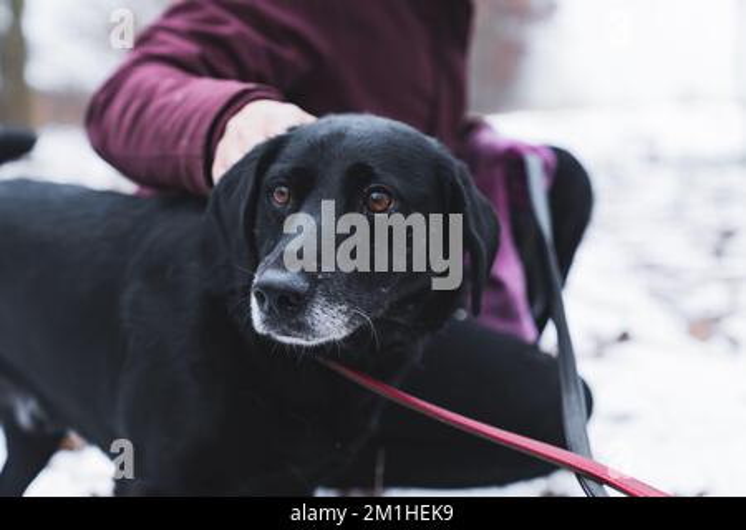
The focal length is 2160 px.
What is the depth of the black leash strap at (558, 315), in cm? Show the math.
Edges: (524, 153), (593, 496)
True span ≈ 24.9 cm
Span in the image = sqrt((593 - 524)^2 + (496 - 153)^2) = 350 px
Distance = focal length * true span / span in the image = 2160 * 24.9 / 350 = 153.7 cm
